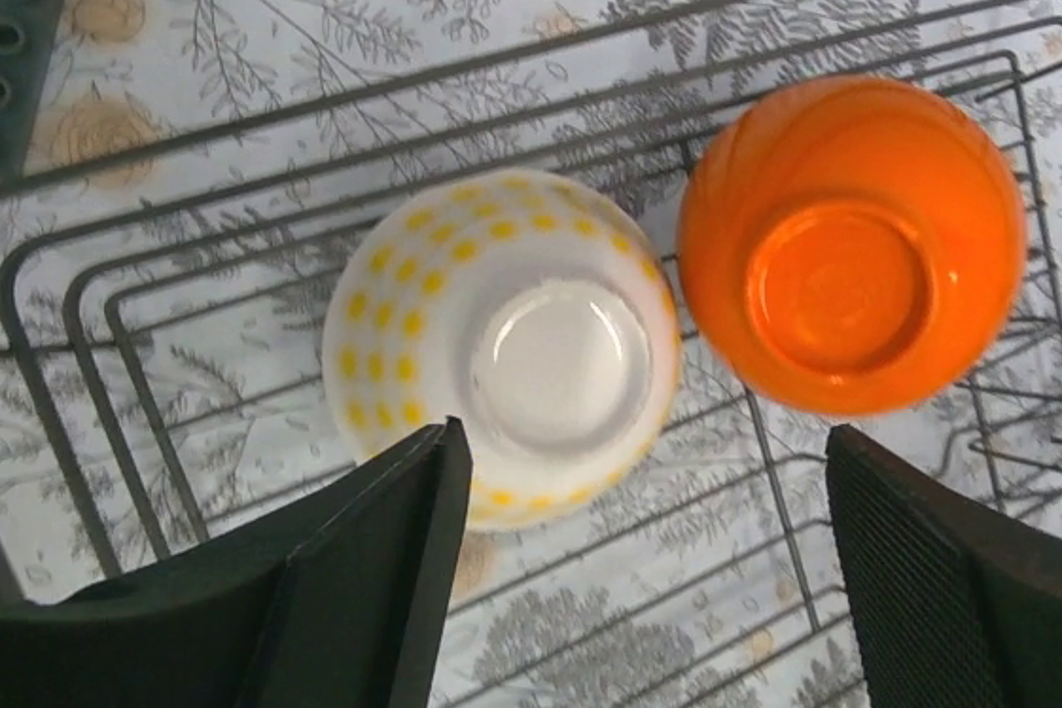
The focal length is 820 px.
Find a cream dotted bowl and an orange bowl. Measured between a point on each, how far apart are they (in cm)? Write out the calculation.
Cream dotted bowl: pixel (500, 317), depth ≈ 22.0 cm
Orange bowl: pixel (852, 241), depth ≈ 23.0 cm
Gap in the image plane ≈ 10.0 cm
Depth gap = 23.0 - 22.0 = 1.0 cm
Total distance = sqrt(gap in the image plane^2 + depth gap^2) = sqrt(10.0^2 + 1.0^2) = 10.0 cm
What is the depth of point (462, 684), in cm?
30.0
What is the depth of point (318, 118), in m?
0.27
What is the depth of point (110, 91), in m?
0.25
